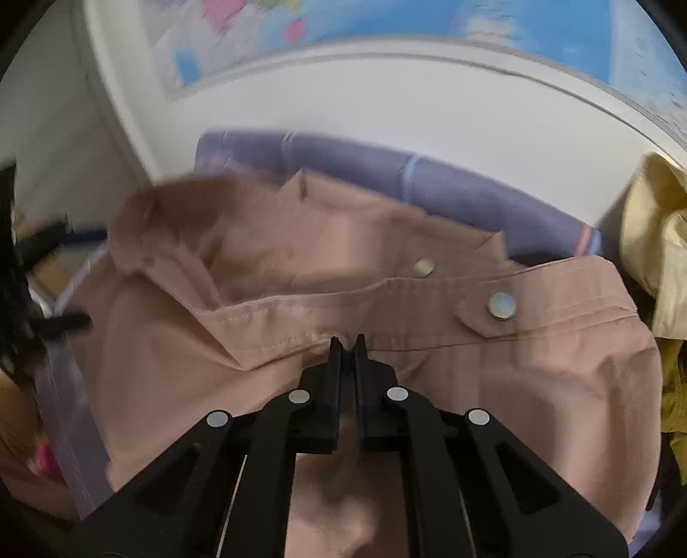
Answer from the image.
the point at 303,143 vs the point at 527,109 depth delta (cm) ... 16.0
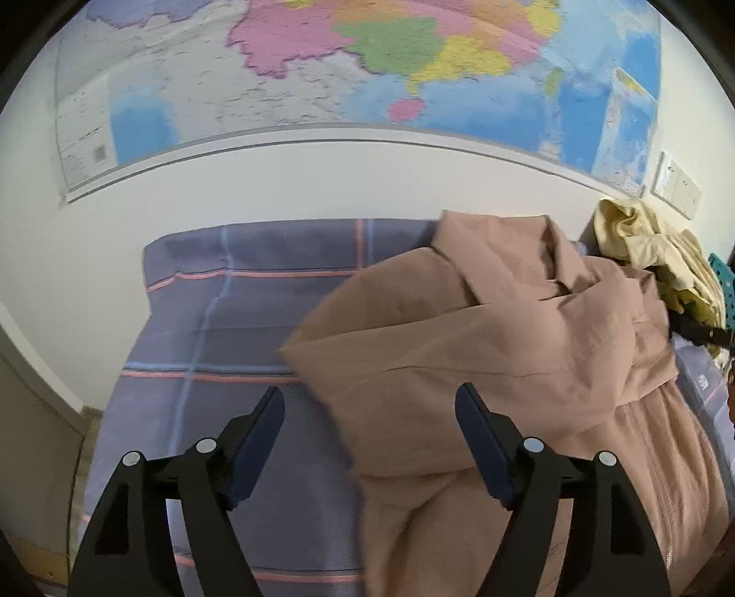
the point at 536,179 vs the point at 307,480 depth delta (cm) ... 14.4
